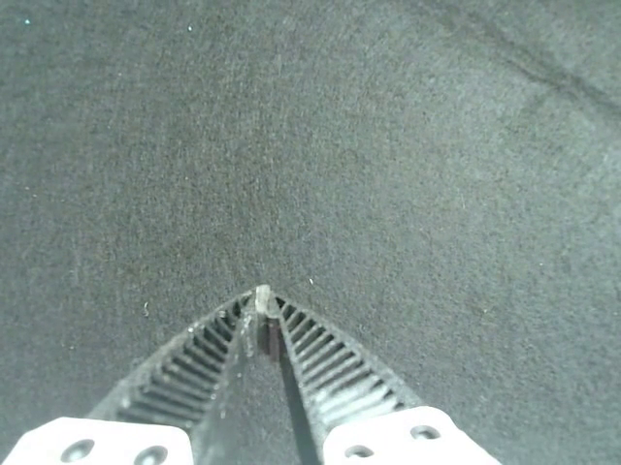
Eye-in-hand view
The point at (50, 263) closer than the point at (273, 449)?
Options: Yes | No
No
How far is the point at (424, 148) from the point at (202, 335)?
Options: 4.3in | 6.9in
4.3in
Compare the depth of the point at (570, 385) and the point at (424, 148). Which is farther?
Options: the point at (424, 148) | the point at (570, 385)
the point at (424, 148)
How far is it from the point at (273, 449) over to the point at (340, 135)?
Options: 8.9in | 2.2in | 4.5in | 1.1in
4.5in
